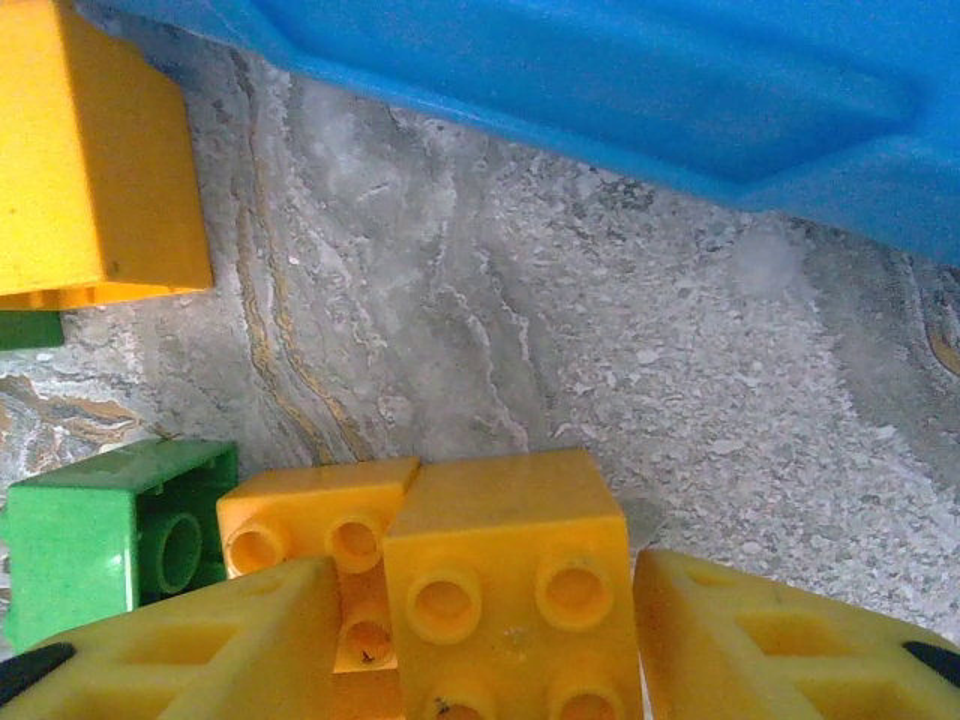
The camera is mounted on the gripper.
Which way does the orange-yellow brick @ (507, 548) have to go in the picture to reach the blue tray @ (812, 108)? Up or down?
up

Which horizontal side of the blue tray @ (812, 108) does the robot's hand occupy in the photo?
left

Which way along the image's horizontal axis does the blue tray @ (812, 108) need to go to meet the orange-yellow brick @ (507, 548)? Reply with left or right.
left

